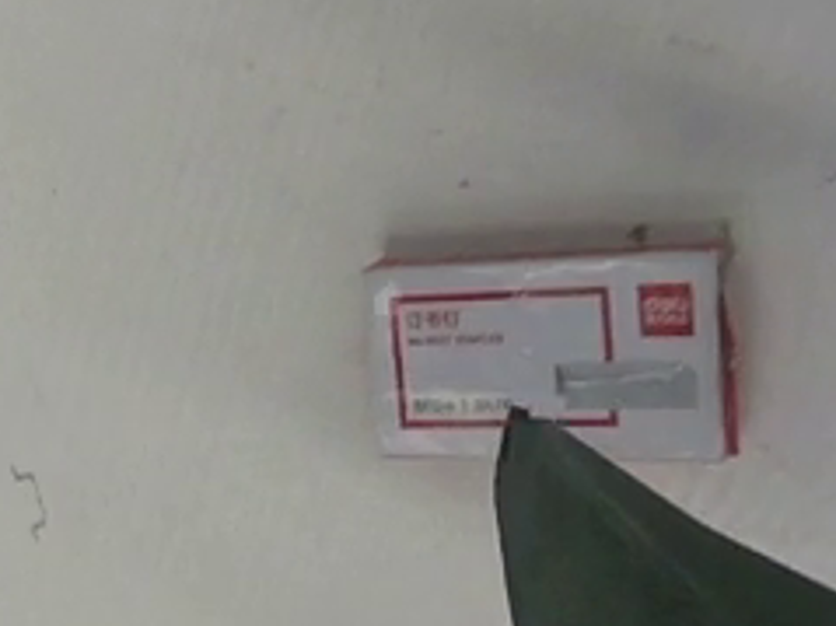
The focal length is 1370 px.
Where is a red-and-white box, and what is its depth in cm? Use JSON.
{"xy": [596, 340], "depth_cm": 26.1}
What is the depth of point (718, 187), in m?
0.252
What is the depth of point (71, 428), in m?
0.321
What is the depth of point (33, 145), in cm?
31.4
